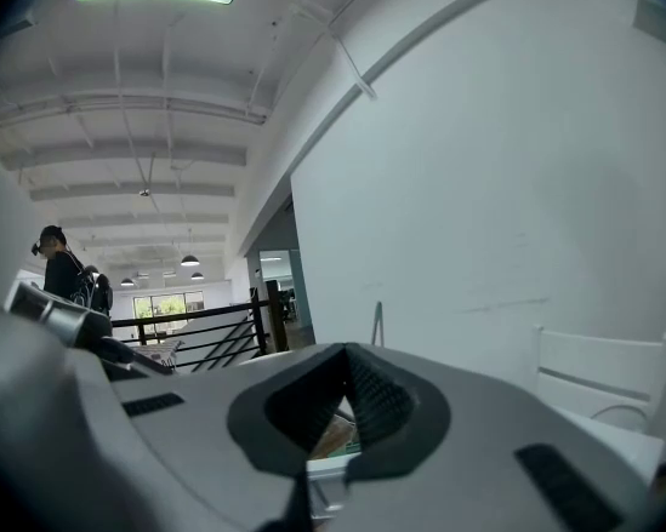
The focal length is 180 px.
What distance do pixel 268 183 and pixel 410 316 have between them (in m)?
1.963

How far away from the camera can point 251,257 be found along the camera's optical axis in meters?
4.337

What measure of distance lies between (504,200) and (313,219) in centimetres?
111.8

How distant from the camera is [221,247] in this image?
222.94 inches

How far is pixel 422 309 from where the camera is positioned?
685 mm

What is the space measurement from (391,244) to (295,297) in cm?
454.7

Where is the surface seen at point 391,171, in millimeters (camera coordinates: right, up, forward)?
(258, 424, 733)

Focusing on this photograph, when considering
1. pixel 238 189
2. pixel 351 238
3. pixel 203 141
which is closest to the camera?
pixel 351 238

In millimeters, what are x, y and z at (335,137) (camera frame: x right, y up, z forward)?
(4, 827, 1022)

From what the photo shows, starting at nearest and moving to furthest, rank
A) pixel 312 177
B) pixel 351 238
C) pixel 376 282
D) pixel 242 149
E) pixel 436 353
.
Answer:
pixel 436 353
pixel 376 282
pixel 351 238
pixel 312 177
pixel 242 149

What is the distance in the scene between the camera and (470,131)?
1.438 ft

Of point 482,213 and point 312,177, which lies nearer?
point 482,213

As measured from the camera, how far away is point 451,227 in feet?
1.833

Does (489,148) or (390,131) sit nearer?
(489,148)

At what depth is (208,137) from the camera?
2351 mm

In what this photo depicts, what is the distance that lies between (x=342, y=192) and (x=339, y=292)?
1.979 ft

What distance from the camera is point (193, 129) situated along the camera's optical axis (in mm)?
2073

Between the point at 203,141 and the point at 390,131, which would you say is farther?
the point at 203,141

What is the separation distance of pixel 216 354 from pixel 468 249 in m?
3.848

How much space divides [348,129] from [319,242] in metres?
0.753

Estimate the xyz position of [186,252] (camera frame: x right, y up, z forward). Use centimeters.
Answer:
(-492.4, 36.0, 532.5)

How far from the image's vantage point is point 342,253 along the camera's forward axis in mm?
1062

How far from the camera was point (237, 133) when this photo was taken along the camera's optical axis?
2.460 meters
